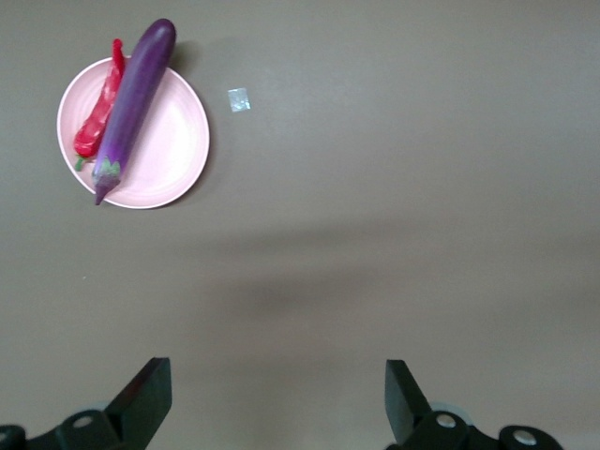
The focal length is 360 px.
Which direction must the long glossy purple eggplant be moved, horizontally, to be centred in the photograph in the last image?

Right

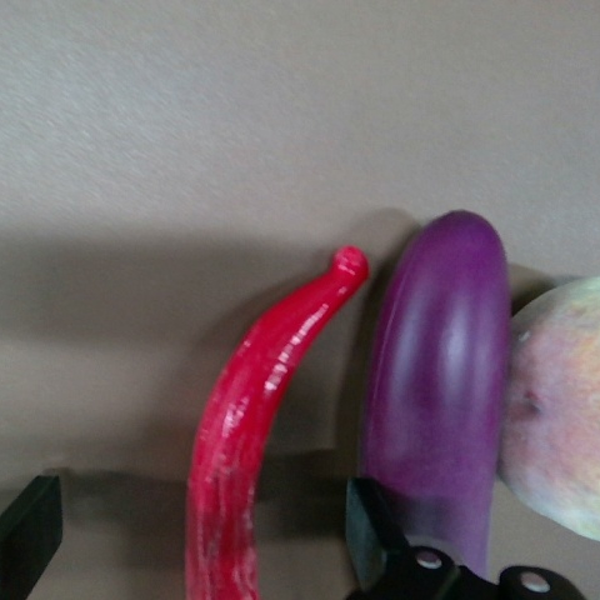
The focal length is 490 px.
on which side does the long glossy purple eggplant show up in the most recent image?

Right

